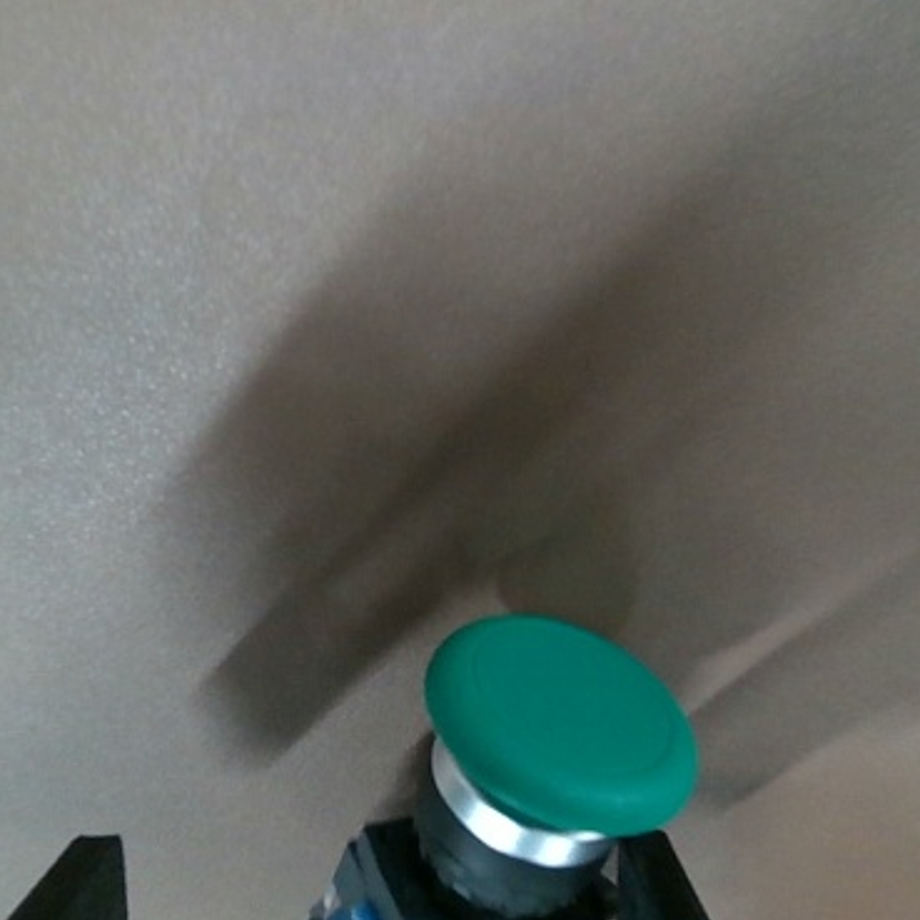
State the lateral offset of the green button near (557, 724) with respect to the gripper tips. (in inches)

Right: 1.0 inches.

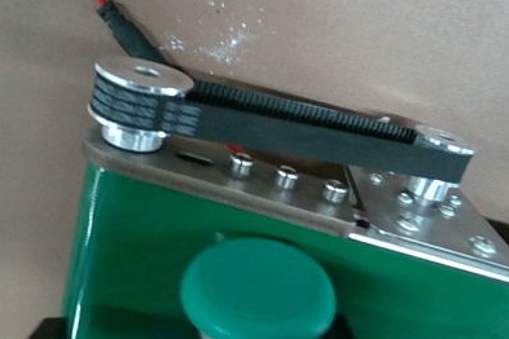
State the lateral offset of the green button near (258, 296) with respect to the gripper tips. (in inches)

Right: 0.7 inches.

